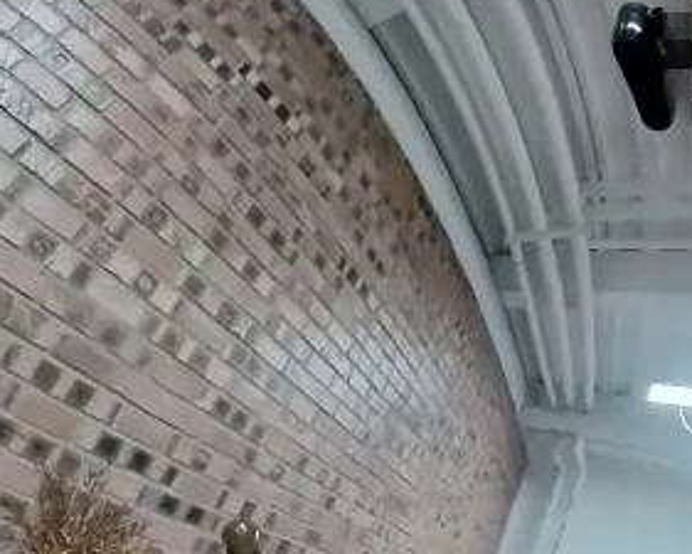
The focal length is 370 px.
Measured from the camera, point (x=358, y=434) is 3.7ft away.
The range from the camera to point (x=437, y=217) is 5.5ft.
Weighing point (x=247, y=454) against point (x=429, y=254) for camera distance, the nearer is point (x=247, y=454).
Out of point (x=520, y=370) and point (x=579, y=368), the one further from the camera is point (x=520, y=370).
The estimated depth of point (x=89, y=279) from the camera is 1.8ft.
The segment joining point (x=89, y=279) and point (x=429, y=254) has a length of 4.2ft.
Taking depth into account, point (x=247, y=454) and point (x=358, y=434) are 1.5ft apart.
